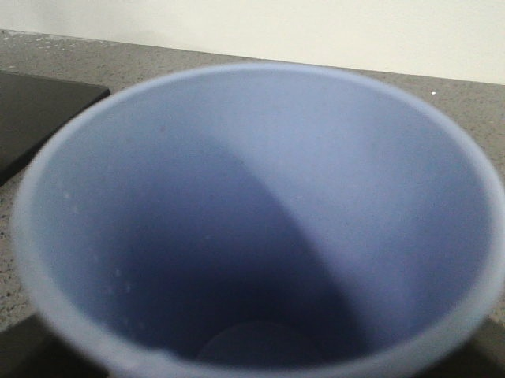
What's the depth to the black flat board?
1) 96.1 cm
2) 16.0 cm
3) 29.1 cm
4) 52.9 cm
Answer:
3)
